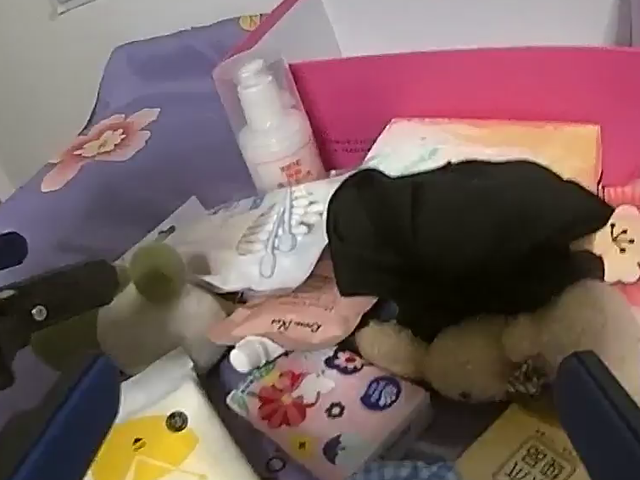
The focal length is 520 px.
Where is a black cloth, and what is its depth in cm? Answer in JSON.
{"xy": [456, 241], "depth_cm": 16.5}
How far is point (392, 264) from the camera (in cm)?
18.1
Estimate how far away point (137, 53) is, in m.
0.688
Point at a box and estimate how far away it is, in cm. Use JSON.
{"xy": [437, 23], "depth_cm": 44.1}
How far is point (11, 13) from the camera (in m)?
0.844
